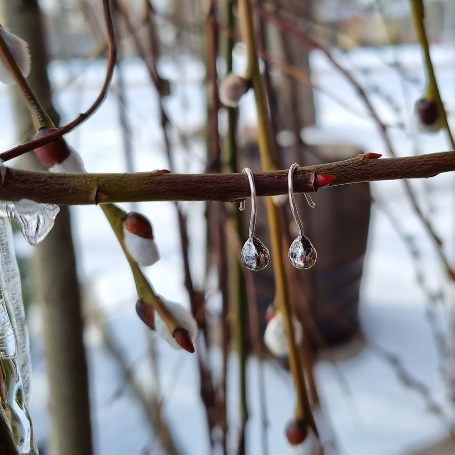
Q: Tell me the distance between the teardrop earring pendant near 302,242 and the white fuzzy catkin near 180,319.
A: around 3.3cm
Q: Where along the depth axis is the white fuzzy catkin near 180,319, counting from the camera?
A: around 18.6cm
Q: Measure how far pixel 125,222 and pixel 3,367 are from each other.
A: around 4.6cm
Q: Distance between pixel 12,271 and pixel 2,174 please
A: around 4.2cm
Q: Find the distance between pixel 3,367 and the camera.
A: around 19.2cm
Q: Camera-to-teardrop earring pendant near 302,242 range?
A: around 18.8cm
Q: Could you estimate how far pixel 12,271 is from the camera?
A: around 20.2cm
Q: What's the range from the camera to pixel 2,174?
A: around 16.7cm
